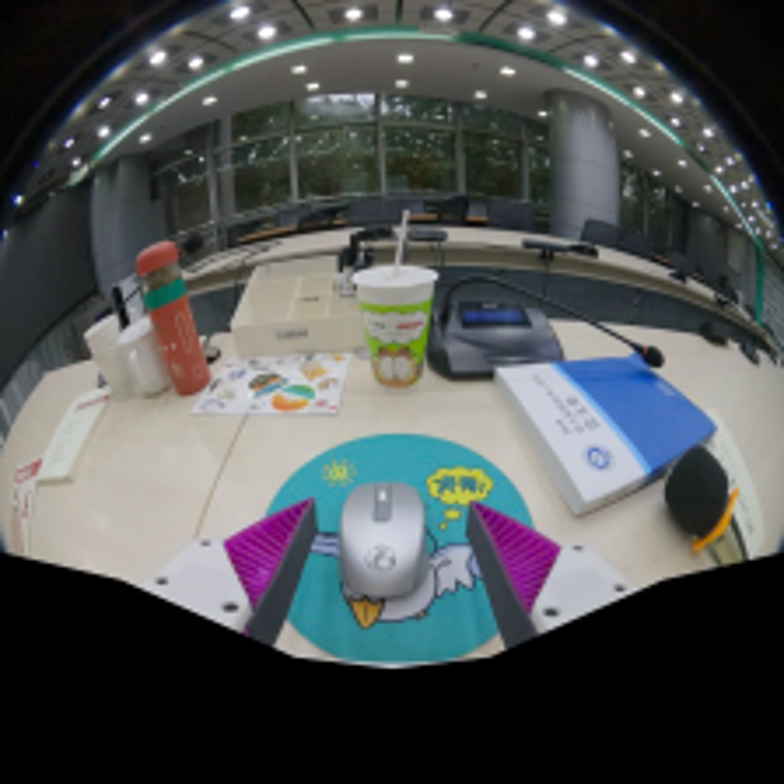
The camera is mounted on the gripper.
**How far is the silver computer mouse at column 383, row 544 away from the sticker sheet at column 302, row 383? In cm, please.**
26.7 centimeters

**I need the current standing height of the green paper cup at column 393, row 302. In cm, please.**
13.6 centimeters

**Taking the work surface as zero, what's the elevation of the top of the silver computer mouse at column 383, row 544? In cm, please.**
3.7 centimeters

